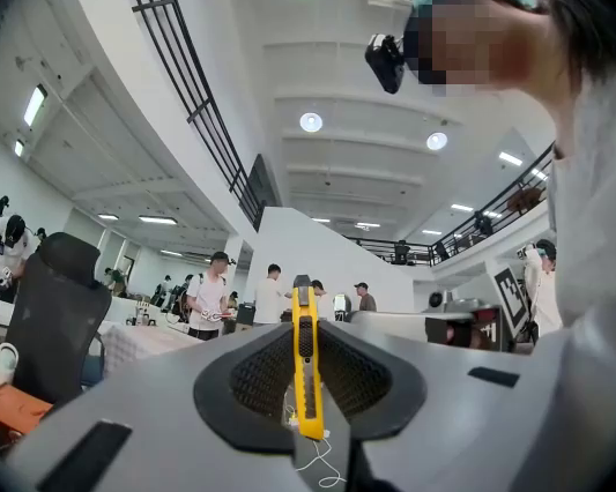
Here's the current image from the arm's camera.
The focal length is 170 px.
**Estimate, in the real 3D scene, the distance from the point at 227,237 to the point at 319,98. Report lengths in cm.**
431.8

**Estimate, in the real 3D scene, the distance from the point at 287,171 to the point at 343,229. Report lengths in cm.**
370.3

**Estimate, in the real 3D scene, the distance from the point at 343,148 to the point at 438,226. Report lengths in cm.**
596.2

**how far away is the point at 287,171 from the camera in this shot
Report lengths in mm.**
6018

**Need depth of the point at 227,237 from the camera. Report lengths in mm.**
3959

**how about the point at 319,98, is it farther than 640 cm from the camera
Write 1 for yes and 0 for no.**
0

